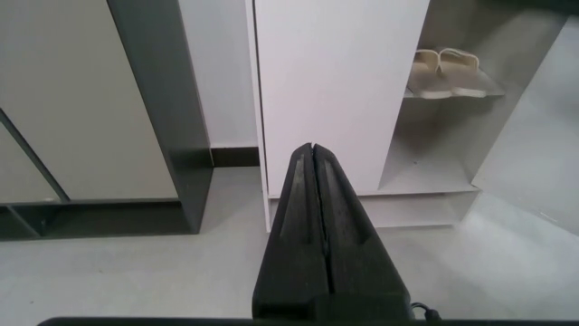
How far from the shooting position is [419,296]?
2.149ft

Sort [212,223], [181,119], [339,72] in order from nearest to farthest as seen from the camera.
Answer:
[339,72] → [181,119] → [212,223]

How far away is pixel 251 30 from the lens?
43.1 centimetres

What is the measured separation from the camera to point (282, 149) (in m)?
0.589

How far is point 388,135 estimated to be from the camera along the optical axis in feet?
1.869

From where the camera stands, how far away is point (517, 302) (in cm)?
65.1

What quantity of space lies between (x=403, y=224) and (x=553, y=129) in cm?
36.2

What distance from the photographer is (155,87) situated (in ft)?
1.749

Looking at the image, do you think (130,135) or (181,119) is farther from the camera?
(181,119)

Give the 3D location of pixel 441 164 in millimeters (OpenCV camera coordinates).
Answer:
(383, -7, 739)

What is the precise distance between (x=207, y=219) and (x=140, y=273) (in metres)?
0.200

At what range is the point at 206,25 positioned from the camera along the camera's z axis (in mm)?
690

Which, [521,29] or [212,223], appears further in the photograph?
[212,223]

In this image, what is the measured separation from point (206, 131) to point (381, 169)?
520 millimetres

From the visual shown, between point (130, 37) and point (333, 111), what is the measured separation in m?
0.346

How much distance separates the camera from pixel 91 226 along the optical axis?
2.477 ft

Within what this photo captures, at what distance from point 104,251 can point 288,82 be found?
61.9 centimetres

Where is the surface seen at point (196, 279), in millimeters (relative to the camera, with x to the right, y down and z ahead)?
(-210, 258, 677)

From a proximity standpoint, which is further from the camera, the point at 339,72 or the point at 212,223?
the point at 212,223

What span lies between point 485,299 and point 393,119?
469 millimetres

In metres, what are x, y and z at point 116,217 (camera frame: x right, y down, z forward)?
(-0.446, 0.132, 0.764)

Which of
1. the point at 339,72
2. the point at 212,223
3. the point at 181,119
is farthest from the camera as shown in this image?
the point at 212,223

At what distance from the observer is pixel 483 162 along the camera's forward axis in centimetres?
64.3
